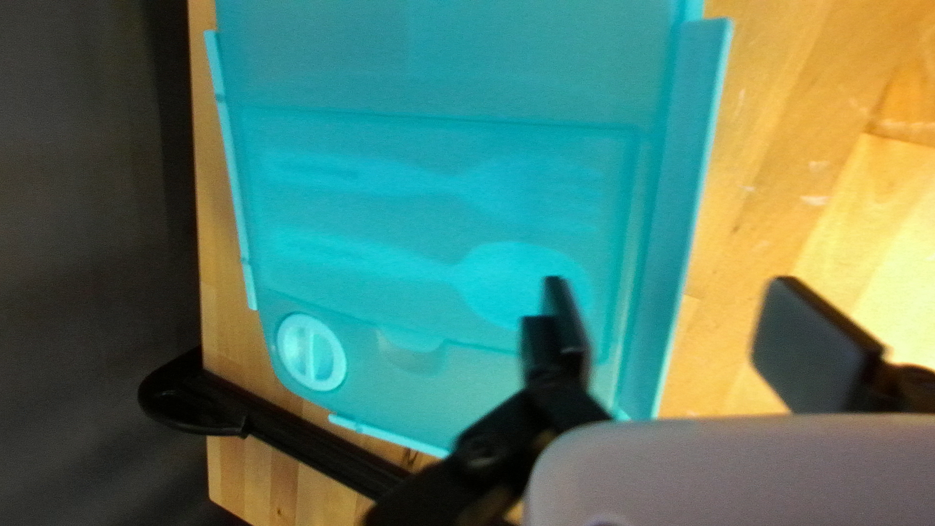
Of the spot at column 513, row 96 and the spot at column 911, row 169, the spot at column 513, row 96 is higher.
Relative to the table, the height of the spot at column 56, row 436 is 0.045 meters.
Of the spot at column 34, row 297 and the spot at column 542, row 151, the spot at column 34, row 297 is lower.
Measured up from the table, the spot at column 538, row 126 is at 0.094 meters.
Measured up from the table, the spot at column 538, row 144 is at 0.094 meters.
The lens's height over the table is 0.250 meters.
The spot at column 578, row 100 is 0.094 meters above the table.
